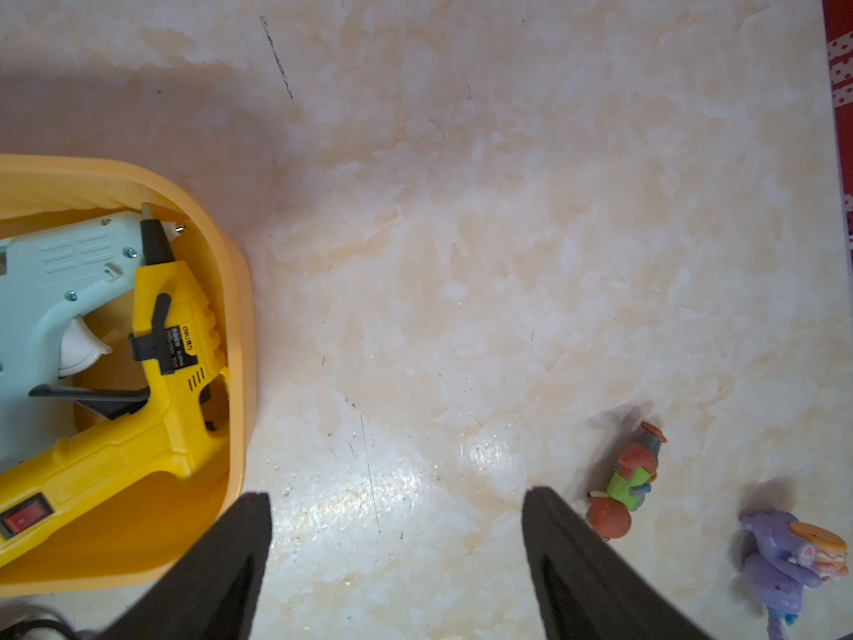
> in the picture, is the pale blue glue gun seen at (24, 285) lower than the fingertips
No
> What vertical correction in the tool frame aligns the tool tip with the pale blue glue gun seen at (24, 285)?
Up 2.2 cm
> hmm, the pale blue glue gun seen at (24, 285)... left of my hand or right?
Left
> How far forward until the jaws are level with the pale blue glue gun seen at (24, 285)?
9.8 cm
